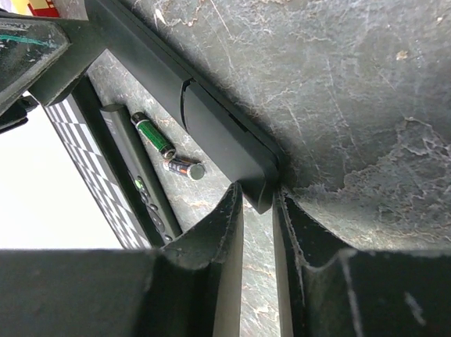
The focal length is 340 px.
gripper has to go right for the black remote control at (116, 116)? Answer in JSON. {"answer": false}
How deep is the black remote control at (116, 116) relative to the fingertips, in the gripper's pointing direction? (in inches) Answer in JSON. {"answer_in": 4.2}
